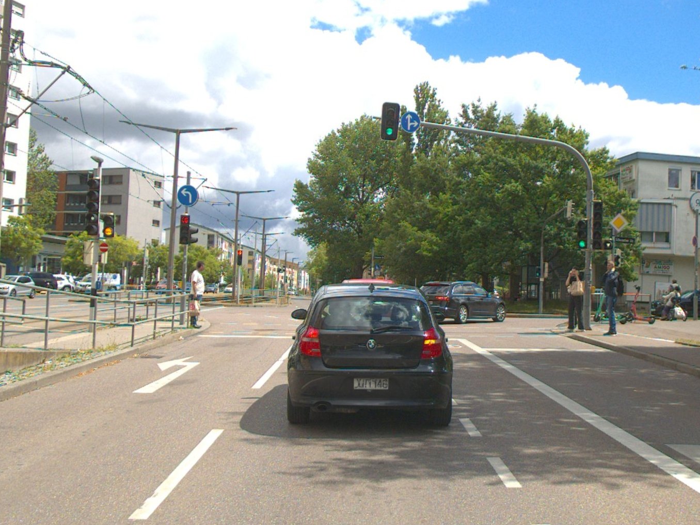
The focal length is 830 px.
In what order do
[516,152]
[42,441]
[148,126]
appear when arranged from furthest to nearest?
[516,152] > [148,126] > [42,441]

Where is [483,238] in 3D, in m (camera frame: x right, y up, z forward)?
(9.97, 1.73, 61.60)

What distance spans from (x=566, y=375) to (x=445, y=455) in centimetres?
648

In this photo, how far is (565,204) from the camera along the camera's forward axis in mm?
50567

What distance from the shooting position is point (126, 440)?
7.76 m

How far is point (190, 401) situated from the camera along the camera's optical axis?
33.3 ft

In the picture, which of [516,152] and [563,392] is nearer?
[563,392]

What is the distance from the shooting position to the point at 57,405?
9668 mm

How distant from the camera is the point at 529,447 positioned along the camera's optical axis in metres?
7.52

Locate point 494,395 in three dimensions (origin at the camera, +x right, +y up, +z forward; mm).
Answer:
(1917, -1678, 10996)

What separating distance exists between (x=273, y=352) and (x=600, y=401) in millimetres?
7790

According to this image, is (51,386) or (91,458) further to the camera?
(51,386)

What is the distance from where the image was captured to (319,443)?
25.5 ft

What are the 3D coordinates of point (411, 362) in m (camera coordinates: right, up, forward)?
(0.58, -0.89, 7.82)

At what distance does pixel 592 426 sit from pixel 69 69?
20107 millimetres

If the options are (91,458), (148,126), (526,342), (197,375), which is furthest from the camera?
(148,126)

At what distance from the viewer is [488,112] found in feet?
217

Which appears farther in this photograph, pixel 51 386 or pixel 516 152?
pixel 516 152

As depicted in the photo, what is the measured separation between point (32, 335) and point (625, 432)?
1502cm

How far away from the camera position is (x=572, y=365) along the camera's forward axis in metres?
14.8

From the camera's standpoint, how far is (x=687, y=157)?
57.6 metres

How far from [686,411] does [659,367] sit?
5190mm

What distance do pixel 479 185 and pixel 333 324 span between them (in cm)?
4852
